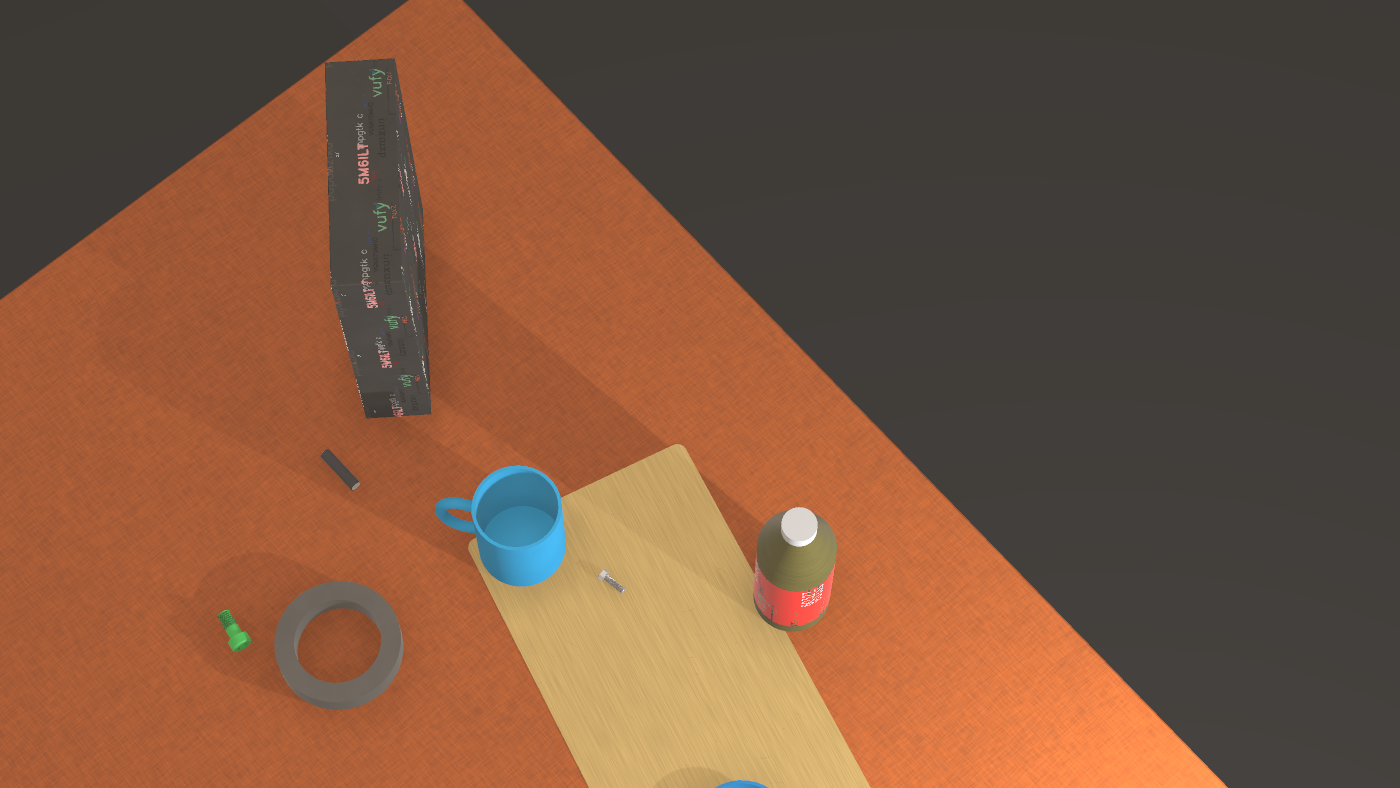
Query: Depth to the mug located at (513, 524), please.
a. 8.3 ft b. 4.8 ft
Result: a.
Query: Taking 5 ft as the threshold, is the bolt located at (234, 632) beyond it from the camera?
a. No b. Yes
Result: b.
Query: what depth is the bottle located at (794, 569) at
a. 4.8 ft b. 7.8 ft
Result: b.
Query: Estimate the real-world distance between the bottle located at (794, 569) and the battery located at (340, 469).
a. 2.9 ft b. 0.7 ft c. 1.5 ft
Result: c.
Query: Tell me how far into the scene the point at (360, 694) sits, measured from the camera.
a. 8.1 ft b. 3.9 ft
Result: a.
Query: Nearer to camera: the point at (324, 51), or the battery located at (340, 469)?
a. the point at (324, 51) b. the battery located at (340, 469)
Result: b.
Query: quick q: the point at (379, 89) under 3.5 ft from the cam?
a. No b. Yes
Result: a.
